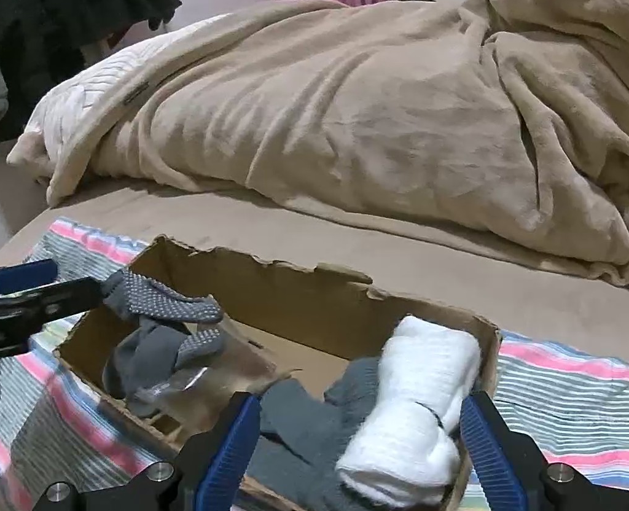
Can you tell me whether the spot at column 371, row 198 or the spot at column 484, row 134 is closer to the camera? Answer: The spot at column 484, row 134.
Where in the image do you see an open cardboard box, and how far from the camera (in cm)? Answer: column 274, row 276, 24.1 cm
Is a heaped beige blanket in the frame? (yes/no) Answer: Yes.
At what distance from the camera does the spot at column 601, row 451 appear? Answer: 16.0 cm.
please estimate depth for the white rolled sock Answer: 14.5 cm.
